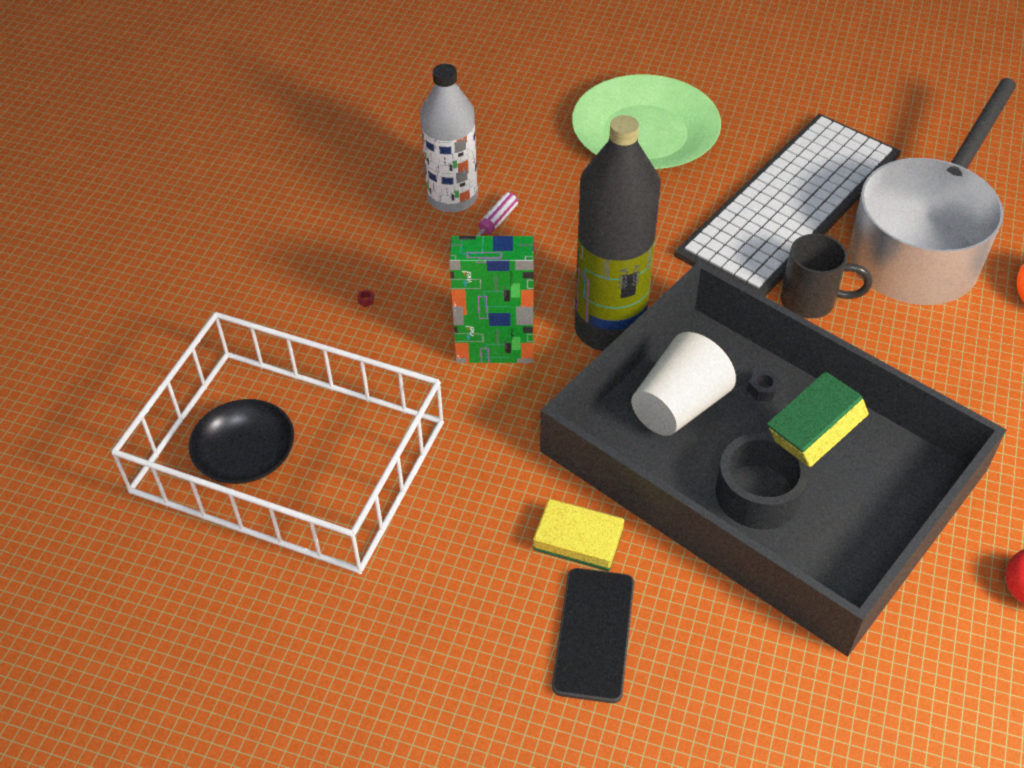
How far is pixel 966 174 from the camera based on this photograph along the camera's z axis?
159.1cm

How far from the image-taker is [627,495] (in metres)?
1.362

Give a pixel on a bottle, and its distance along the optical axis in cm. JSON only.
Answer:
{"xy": [449, 143], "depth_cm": 159.8}

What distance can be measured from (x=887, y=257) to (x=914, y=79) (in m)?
0.458

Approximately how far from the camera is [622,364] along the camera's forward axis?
1471 mm

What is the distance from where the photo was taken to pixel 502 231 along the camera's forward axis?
166.4 centimetres

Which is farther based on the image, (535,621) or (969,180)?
(969,180)

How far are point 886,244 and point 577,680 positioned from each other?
0.667 m

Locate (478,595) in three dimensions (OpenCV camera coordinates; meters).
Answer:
(-0.035, 0.220, 1.315)

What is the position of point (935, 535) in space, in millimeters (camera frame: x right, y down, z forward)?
(447, 160, 1330)

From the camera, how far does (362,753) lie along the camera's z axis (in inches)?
47.48

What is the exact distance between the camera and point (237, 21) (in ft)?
6.472

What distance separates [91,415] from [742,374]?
76.7cm

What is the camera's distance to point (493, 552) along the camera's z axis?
4.422 feet

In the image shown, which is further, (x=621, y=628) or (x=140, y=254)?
(x=140, y=254)

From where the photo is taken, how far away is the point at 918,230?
5.415 ft

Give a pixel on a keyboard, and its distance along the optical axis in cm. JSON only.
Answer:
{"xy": [787, 203], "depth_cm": 166.7}

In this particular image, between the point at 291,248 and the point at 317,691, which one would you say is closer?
the point at 317,691

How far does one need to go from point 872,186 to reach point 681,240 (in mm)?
249
